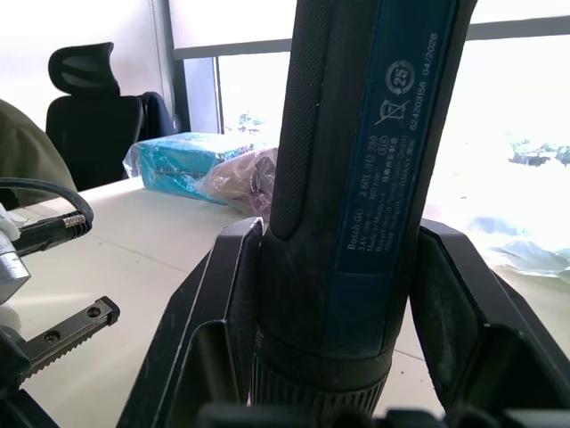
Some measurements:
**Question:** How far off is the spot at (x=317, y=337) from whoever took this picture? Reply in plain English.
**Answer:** In camera coordinates, the spot at (x=317, y=337) has a depth of 0.076 metres.

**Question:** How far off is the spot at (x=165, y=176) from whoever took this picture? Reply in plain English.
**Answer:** In camera coordinates, the spot at (x=165, y=176) has a depth of 0.529 metres.

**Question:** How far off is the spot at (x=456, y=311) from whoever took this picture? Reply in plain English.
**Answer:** In camera coordinates, the spot at (x=456, y=311) has a depth of 0.063 metres.

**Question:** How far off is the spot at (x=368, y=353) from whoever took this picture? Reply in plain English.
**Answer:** In camera coordinates, the spot at (x=368, y=353) has a depth of 0.079 metres.

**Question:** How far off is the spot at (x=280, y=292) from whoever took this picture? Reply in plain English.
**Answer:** In camera coordinates, the spot at (x=280, y=292) has a depth of 0.077 metres.

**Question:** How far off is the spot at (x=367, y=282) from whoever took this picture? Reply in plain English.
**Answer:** In camera coordinates, the spot at (x=367, y=282) has a depth of 0.072 metres.

